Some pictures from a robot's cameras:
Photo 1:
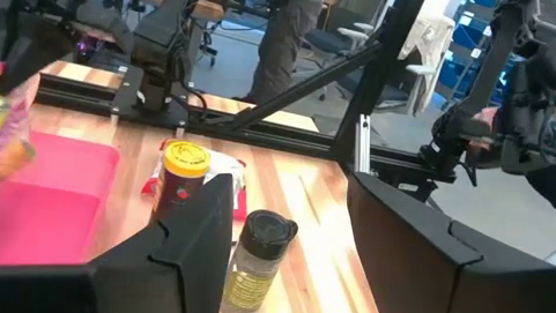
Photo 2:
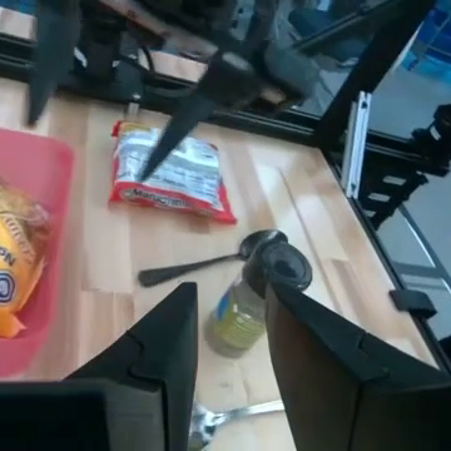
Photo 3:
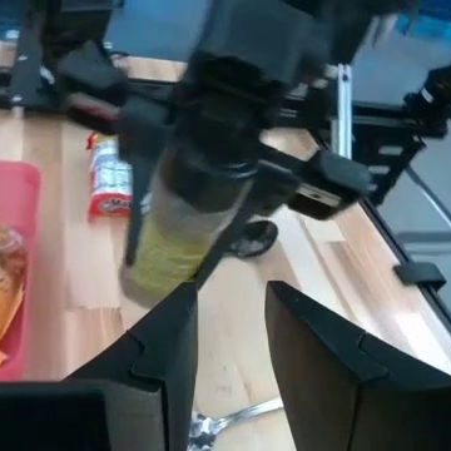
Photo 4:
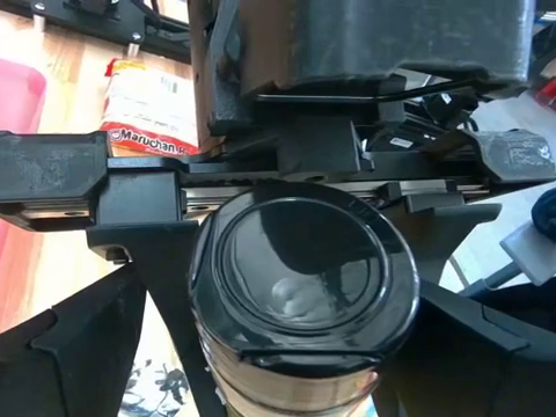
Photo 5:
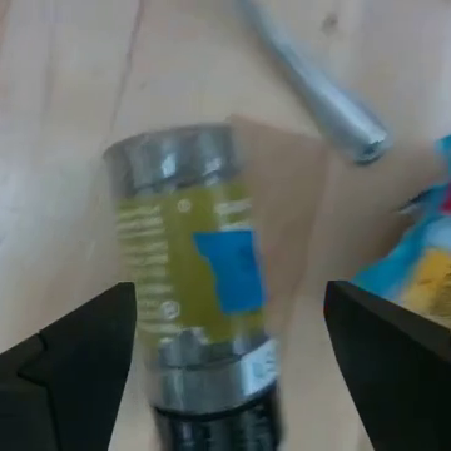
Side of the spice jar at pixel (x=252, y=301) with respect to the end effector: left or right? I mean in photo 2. Easy: right.
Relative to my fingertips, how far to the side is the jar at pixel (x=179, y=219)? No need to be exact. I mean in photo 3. 0.02 meters to the left, approximately.
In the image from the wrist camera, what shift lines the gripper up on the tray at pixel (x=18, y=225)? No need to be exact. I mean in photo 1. Roughly 0.26 meters to the left and 0.17 meters down.
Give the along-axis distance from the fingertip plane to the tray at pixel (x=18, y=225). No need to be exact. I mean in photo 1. Roughly 0.22 meters.
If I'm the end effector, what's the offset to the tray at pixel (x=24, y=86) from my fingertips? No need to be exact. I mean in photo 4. To get to the tray at pixel (x=24, y=86): 0.16 meters to the left, 0.05 meters up and 0.20 meters forward.
